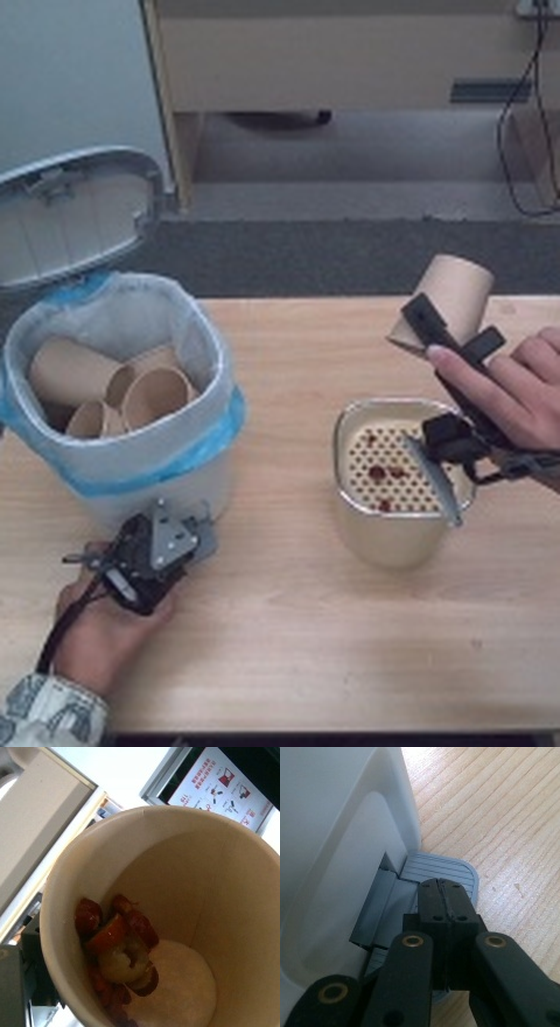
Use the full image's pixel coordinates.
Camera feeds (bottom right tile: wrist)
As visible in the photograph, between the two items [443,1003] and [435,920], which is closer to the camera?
[435,920]

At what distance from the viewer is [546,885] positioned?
122 mm

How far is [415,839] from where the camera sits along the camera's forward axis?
12.9 cm

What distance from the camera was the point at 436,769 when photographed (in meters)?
0.169

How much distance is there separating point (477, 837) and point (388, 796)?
0.217 feet

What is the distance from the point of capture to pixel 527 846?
0.133 m

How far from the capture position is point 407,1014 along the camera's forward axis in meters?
0.047

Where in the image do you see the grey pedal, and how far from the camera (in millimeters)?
(446,871), 115 millimeters

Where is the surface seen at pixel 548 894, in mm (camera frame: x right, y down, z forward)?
(60, 4, 120)

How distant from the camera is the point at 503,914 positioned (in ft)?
0.394

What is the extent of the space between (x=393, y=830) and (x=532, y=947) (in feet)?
0.259

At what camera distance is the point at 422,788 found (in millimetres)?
164

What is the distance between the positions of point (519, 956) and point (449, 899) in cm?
3.2

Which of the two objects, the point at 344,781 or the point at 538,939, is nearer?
the point at 344,781

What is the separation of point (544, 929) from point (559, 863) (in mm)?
36

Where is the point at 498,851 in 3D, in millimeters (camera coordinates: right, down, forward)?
(41, -19, 135)

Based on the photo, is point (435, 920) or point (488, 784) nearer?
point (435, 920)

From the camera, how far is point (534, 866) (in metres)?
0.127
